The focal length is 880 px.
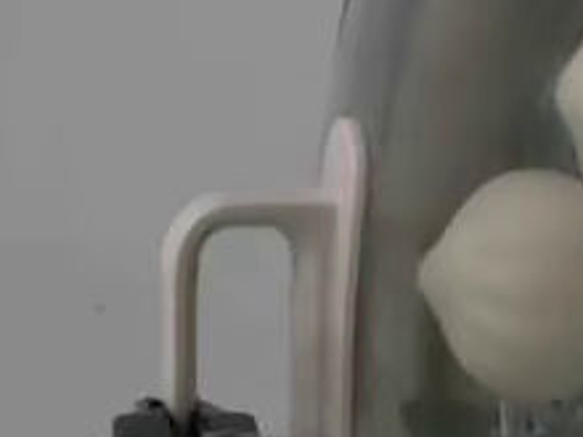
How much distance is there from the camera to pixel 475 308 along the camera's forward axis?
307 millimetres

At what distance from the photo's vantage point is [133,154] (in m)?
0.531

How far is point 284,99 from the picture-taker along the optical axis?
54.3 cm

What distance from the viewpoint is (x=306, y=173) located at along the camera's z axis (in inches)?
21.75

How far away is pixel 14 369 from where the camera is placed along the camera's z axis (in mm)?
536

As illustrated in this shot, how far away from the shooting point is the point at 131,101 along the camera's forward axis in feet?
1.725

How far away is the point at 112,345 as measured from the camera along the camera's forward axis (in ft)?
1.790

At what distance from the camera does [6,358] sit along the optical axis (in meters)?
0.534
